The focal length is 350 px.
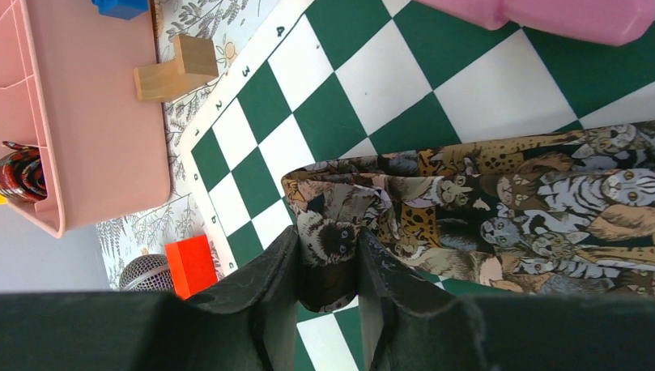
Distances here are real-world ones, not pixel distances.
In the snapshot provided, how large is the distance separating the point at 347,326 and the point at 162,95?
0.214 m

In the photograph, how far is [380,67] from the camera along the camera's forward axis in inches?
6.14

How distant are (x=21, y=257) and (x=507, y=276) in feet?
1.996

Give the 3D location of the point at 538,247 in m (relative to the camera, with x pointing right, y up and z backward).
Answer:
(0.071, -0.021, -0.115)

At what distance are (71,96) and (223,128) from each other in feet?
0.339

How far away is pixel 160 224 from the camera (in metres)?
0.336

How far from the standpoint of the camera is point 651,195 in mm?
93

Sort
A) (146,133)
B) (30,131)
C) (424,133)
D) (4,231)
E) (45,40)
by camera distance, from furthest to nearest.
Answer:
(4,231) > (30,131) > (146,133) > (45,40) > (424,133)

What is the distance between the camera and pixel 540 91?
0.118 metres

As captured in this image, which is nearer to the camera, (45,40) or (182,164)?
(45,40)

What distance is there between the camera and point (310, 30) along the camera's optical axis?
17.9 cm

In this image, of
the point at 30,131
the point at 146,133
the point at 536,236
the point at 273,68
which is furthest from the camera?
the point at 30,131

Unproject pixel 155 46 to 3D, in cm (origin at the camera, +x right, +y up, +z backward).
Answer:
(-14.2, 11.4, -28.8)

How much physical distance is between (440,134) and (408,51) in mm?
38

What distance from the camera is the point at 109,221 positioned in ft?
1.420

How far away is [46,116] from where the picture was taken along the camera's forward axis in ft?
0.740

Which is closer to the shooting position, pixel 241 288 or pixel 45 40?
pixel 241 288

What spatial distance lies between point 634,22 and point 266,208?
189mm

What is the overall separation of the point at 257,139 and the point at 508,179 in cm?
15.0

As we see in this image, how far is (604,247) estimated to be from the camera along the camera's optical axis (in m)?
0.102

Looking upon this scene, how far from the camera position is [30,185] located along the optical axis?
1.084ft

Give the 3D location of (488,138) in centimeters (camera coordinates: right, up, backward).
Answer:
(6.1, 1.8, -13.1)
